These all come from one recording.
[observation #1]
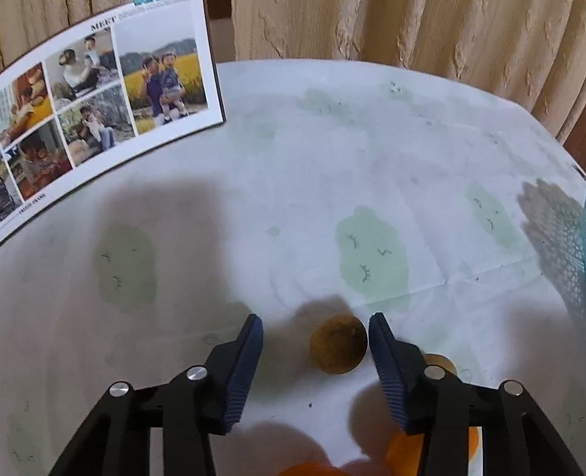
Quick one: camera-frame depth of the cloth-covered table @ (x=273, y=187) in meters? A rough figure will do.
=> Approximately 0.19m.
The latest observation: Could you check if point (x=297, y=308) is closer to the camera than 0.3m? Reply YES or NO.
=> YES
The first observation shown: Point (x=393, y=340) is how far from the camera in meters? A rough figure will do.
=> I'd estimate 0.09m.
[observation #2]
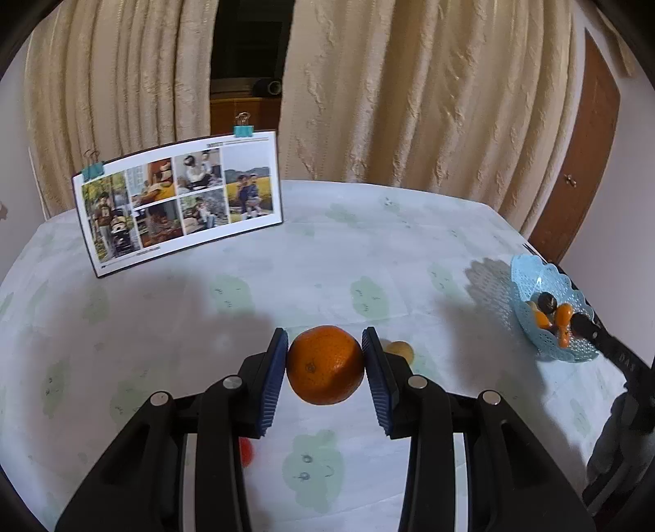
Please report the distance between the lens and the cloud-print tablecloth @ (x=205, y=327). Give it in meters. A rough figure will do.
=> Roughly 0.22m.
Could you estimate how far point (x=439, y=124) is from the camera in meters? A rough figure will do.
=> The camera is 0.61m from point (x=439, y=124).
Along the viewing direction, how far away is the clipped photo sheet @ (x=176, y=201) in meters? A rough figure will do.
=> I'd say 0.27m.
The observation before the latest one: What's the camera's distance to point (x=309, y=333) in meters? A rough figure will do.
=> About 0.13m.
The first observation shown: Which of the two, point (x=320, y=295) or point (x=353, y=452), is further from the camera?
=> It's point (x=320, y=295).
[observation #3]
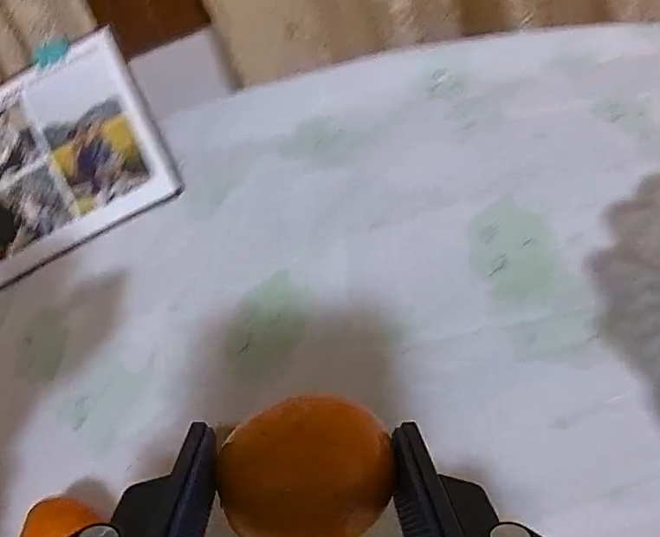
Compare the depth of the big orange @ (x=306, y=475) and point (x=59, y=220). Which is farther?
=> Point (x=59, y=220), by depth.
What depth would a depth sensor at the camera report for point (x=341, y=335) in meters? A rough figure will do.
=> It's about 0.23m away.
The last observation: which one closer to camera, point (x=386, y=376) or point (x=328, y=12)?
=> That would be point (x=386, y=376).
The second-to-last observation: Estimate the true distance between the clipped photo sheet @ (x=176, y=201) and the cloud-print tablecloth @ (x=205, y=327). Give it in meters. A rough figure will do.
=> About 0.17m, straight-line.
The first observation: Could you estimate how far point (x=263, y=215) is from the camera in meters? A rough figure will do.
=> Point (x=263, y=215) sits about 0.17m away.
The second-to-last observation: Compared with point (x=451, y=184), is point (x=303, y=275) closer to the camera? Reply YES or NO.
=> YES
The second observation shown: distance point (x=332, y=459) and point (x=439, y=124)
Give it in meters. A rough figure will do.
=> Close to 0.81m.
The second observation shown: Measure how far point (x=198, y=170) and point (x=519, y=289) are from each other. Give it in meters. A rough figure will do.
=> I'd say 0.43m.
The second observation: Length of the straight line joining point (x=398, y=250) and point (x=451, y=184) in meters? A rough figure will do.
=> ~0.67m
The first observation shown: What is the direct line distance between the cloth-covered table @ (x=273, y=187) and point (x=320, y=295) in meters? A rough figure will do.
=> I get 0.08m.
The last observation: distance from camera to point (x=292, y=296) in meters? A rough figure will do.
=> 0.26m.
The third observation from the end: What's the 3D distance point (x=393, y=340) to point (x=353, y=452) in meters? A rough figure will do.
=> That's roughly 0.06m.
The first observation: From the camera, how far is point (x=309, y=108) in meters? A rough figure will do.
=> It's 0.26m away.
